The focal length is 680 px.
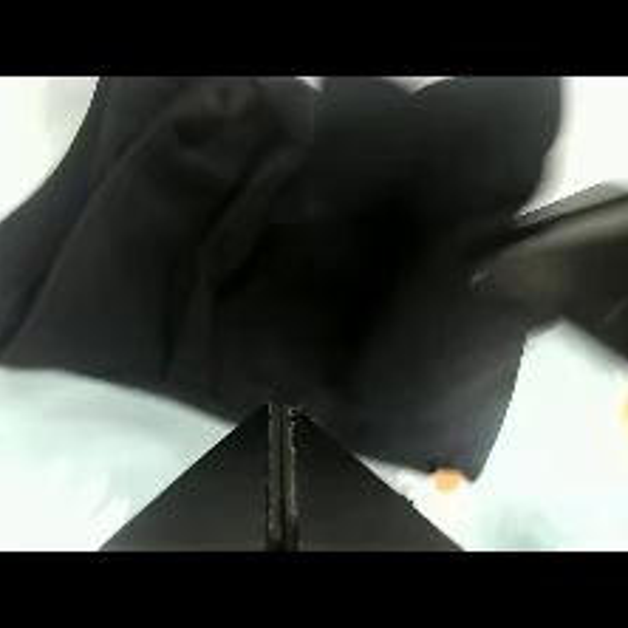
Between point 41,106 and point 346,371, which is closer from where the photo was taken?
point 41,106

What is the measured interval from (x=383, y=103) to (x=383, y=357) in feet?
0.49

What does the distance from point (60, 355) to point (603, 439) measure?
55.3 centimetres

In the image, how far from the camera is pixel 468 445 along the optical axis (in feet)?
1.60

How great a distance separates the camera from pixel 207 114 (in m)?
0.32

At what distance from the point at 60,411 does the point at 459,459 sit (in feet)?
0.98

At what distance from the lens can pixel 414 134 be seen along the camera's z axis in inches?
15.95

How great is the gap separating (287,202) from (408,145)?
0.09 m

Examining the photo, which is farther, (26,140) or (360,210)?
(360,210)

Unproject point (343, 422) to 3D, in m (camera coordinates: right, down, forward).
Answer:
(0.018, 0.065, 0.407)

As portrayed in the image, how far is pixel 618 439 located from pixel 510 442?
0.21 metres

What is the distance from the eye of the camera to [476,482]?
51.3 cm

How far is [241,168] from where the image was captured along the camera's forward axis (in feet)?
1.10

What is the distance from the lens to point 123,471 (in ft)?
1.00

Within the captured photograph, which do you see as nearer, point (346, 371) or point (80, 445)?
point (80, 445)

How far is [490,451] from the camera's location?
518 mm

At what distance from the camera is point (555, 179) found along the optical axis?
52.5 centimetres

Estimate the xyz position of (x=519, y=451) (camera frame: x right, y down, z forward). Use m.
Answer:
(0.166, 0.111, 0.554)

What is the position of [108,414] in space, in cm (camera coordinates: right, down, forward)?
(-9.1, 4.4, 29.7)

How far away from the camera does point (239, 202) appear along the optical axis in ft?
1.10

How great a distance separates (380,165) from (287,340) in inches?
4.55
